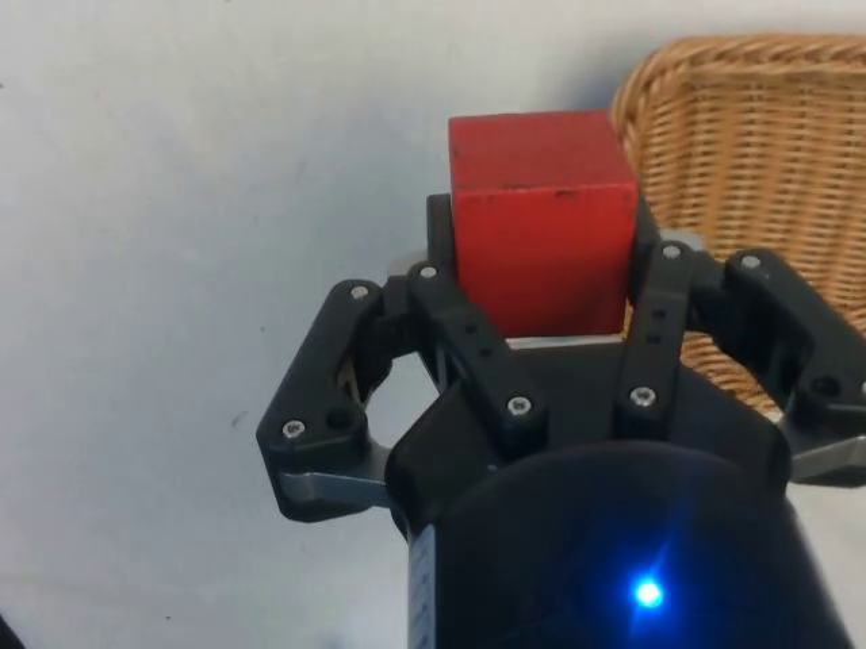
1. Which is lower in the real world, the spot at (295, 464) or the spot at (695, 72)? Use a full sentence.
Of the spot at (295, 464) and the spot at (695, 72), the spot at (695, 72) is lower.
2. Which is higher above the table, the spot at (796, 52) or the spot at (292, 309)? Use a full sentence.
The one that's higher is the spot at (796, 52).
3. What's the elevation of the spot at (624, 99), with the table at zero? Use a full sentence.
Relative to the table, the height of the spot at (624, 99) is 0.061 meters.
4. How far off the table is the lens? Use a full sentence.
The lens's height over the table is 0.373 meters.
